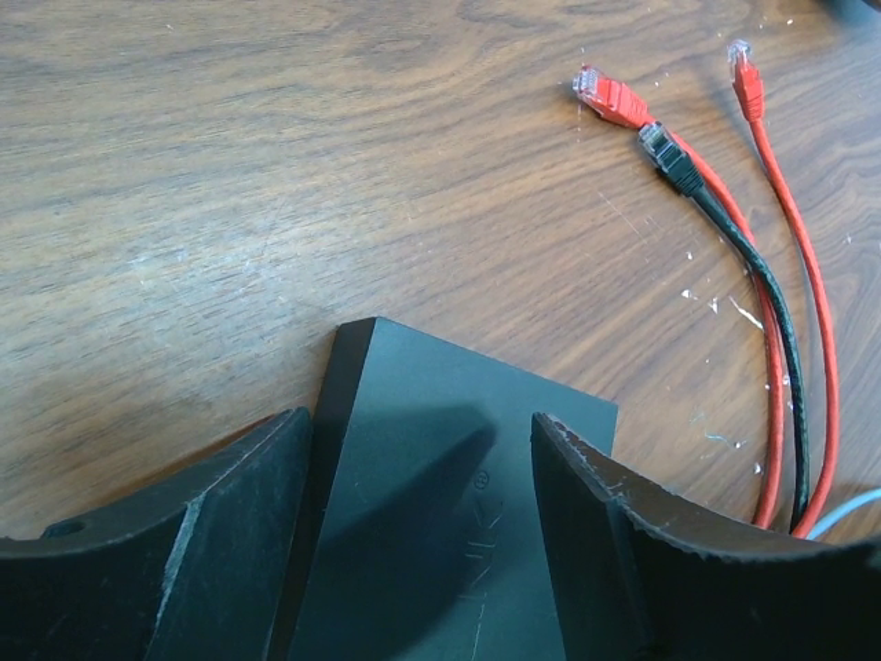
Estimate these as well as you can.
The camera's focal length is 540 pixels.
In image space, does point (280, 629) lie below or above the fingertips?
below

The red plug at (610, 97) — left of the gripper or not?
no

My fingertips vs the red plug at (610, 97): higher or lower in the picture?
lower

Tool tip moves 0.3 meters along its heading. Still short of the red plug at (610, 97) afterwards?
no

